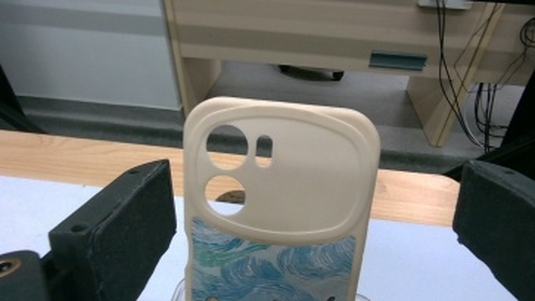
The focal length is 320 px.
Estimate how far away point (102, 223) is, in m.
0.063
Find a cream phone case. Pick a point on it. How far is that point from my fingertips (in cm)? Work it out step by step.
Where the fingertips would meet: pixel (310, 171), depth ≈ 11.2 cm
Cream phone case: pixel (276, 253), depth ≈ 14.2 cm
Ahead = object depth - fingertip depth = 14.2 - 11.2 = 3.0 cm
Right of the fingertips ≈ -1.3 cm
Down from the fingertips ≈ 3.8 cm
Distance = √(ahead² + right² + down²) = √(3.0² + (-1.3)² + 3.8²) = 5.0 cm
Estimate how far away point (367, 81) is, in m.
1.985
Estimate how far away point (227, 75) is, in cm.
196.1
